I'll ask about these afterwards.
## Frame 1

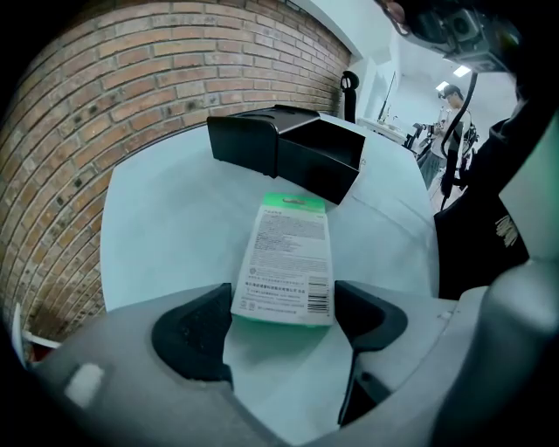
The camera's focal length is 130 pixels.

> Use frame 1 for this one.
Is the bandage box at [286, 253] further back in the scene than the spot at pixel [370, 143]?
no
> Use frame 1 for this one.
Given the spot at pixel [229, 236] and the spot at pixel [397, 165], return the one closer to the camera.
the spot at pixel [229, 236]
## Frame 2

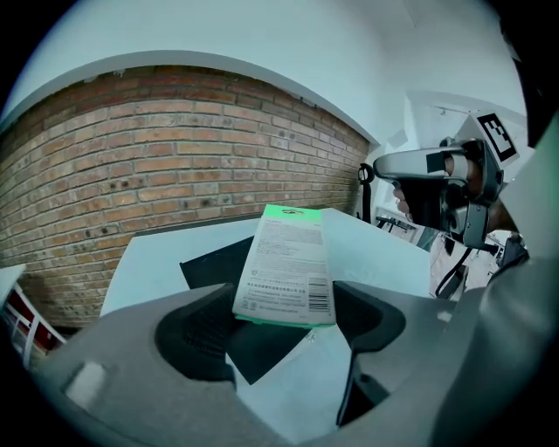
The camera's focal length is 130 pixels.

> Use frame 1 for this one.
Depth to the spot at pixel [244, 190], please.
17.8 cm
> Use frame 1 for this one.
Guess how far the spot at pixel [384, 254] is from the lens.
13.2 cm
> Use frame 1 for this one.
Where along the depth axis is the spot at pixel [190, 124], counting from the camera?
38.9 cm
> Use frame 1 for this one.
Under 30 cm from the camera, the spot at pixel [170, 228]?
yes
